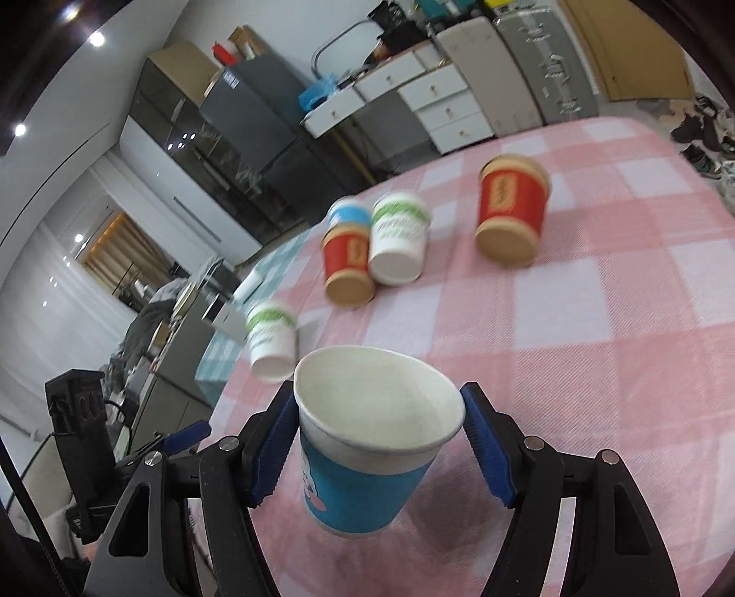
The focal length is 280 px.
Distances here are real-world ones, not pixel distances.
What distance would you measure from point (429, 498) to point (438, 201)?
35.6 centimetres

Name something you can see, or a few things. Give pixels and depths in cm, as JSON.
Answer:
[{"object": "pink checked tablecloth", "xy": [574, 345], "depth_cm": 15.4}]

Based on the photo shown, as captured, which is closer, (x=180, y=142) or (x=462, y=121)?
(x=462, y=121)

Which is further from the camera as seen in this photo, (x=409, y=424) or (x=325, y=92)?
(x=325, y=92)

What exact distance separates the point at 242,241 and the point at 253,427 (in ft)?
10.163

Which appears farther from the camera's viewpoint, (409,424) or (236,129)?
(236,129)

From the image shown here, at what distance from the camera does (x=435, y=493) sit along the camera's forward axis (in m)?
0.152

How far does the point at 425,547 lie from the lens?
130 millimetres

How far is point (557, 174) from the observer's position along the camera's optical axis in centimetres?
25.4

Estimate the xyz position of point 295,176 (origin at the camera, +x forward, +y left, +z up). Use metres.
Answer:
(1.798, 0.608, 1.023)

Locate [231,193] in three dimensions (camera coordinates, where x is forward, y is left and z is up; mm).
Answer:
(2182, 1375, 1156)

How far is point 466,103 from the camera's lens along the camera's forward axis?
1.129 metres

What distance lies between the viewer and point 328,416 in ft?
0.286

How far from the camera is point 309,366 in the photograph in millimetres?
109

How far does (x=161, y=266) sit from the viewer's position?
359.6cm

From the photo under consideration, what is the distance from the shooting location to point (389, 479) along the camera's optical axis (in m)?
0.086

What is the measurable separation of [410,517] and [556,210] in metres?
0.296

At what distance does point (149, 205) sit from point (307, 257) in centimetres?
326.4
